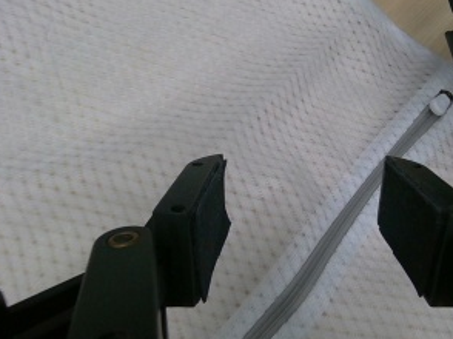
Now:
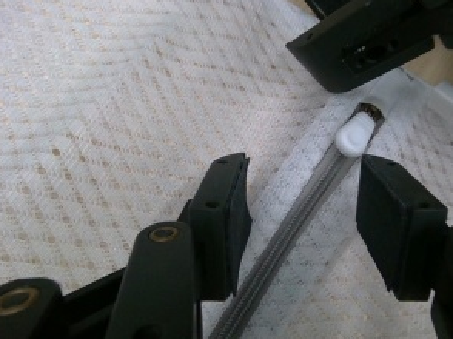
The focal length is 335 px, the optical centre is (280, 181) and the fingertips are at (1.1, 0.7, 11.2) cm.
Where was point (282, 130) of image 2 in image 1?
[394, 99]
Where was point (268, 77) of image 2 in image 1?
[387, 71]
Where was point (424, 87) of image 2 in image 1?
out of view
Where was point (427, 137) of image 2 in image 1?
out of view
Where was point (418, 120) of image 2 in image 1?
out of view
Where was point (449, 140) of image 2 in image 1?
out of view
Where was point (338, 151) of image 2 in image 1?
[429, 112]
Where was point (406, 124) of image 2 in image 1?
out of view
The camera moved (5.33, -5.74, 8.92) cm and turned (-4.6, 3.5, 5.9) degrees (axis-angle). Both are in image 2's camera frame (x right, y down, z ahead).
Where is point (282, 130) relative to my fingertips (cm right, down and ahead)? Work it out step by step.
Match in image 1: (394, 99)
Lens distortion: small
Without the rotation = (394, 99) rotated by (4.6, -3.5, -5.9) degrees = (364, 61)
Disparity in x = 364 - 282 = 82 px
Pixels from centre = 364 - 280 = 84 px
Depth = (focal length · move right - pixels from centre · move ahead) / disparity = (335 · 5.33 - 84 · 8.92) / 82 = (1785.55 - 749.28) / 82 = 1036.27 / 82 = 12.6 cm
Right of the camera = (x - centre x) · depth / focal length = (282 - 280) · 12.6 / 335 = 0.1 cm
Down from the camera = (y - centre y) · depth / focal length = (130 - 181) · 12.6 / 335 = -1.9 cm
From the fingertips = (right, down, depth) - fingertips = (0.1, -1.9, 12.6) - (1.1, 0.7, 11.2) = (-1.0, -2.6, 1.4) cm
Is that point where the fingertips would close? no
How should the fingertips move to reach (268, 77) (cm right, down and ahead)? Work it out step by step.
Match in image 1: (387, 71)
Lens distortion: small
Without the rotation = (387, 71) rotated by (4.6, -3.5, -5.9) degrees = (355, 33)
Disparity in x = 355 - 268 = 87 px
Pixels from centre = 355 - 280 = 75 px
Depth = (focal length · move right - pixels from centre · move ahead) / disparity = (335 · 5.33 - 75 · 8.92) / 87 = (1785.55 - 669) / 87 = 1116.55 / 87 = 12.8 cm
Right of the camera = (x - centre x) · depth / focal length = (268 - 280) · 12.8 / 335 = -0.5 cm
Down from the camera = (y - centre y) · depth / focal length = (77 - 181) · 12.8 / 335 = -4.0 cm
From the fingertips = (right, down, depth) - fingertips = (-0.5, -4.0, 12.8) - (1.1, 0.7, 11.2) = (-1.6, -4.7, 1.6) cm
Is that point where the fingertips would close? no
